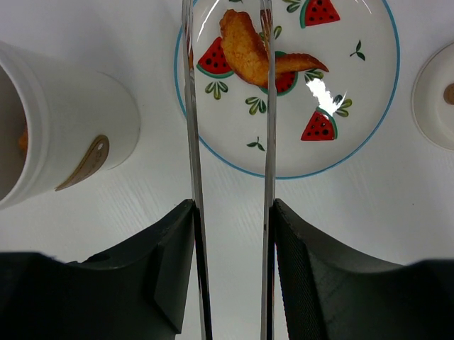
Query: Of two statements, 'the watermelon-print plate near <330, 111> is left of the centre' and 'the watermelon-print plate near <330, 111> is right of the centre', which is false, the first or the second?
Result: the first
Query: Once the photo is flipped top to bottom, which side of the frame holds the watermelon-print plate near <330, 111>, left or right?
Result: right
